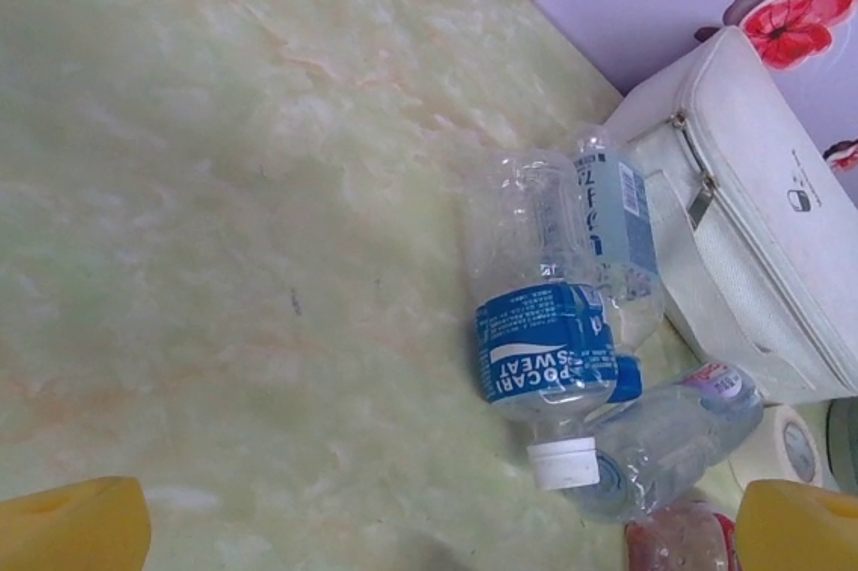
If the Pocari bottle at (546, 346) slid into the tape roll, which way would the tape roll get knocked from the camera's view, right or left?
right
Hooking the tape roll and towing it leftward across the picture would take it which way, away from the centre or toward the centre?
toward the centre
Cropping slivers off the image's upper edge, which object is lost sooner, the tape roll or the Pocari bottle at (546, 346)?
the Pocari bottle
